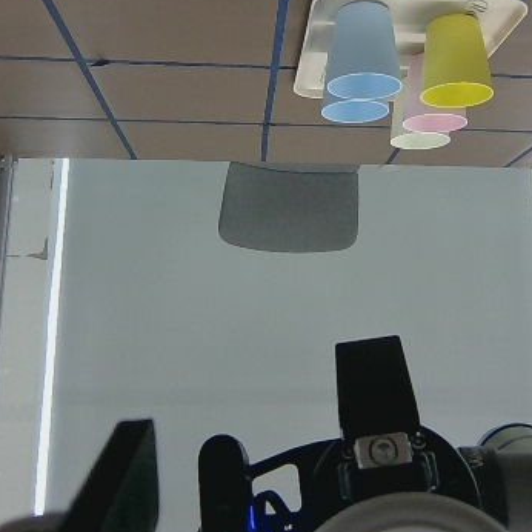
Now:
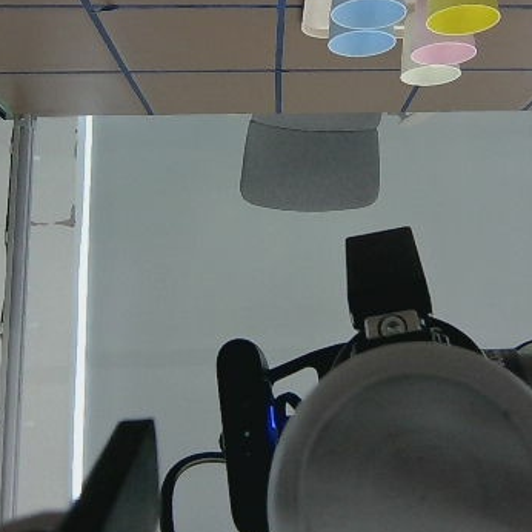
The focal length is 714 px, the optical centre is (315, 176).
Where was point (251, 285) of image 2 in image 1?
[225, 325]
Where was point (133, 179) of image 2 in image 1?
[109, 213]
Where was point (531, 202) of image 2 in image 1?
[507, 249]
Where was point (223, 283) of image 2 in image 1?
[197, 322]
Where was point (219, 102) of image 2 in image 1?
[204, 150]
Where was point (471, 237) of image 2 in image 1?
[447, 282]
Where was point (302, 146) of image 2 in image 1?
[282, 188]
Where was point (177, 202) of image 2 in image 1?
[153, 238]
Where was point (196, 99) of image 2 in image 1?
[181, 146]
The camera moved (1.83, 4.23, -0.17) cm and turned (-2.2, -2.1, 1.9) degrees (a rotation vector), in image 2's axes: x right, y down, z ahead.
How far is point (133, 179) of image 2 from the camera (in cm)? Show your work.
In image 1: (109, 213)
Lens distortion: small
Without the rotation = (109, 213) rotated by (2.2, 2.1, -1.9) degrees = (138, 192)
Disparity in y = 192 - 179 = 13 px
Pixels from centre = 192 - 176 = 16 px
Depth = (focal length · move down - pixels from centre · move ahead) / disparity = (714 · 4.23 - 16 · (-0.17)) / 13 = (3020.22 - (-2.72)) / 13 = 3022.94 / 13 = 232.5 cm
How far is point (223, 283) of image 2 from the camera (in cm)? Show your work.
In image 1: (197, 322)
Lens distortion: small
Without the rotation = (197, 322) rotated by (2.2, 2.1, -1.9) degrees = (229, 296)
Disparity in y = 296 - 283 = 13 px
Pixels from centre = 296 - 176 = 120 px
Depth = (focal length · move down - pixels from centre · move ahead) / disparity = (714 · 4.23 - 120 · (-0.17)) / 13 = (3020.22 - (-20.4)) / 13 = 3040.62 / 13 = 233.9 cm
